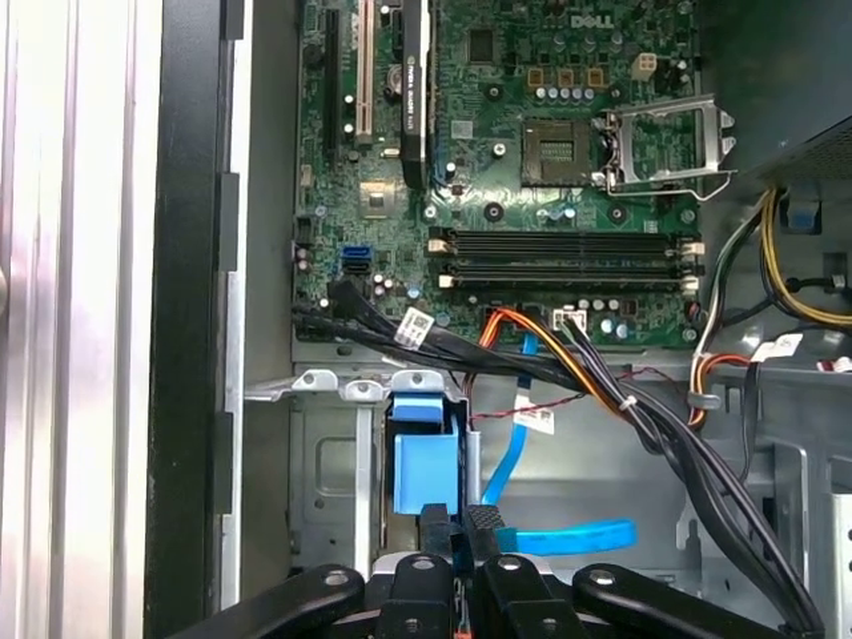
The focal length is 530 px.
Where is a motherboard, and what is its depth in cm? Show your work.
Pixel: (469, 179)
Opposite edges: (299, 167), (699, 175)
Span in the image = √((699 - 299)² + (175 - 167)²) = 400 px
True span ≈ 23.2 cm
Depth = focal length · true span / span in the image = 530 · 23.2 / 400 = 30.7 cm
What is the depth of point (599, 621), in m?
0.106
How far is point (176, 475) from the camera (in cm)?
15.9
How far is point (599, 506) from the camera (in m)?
0.330
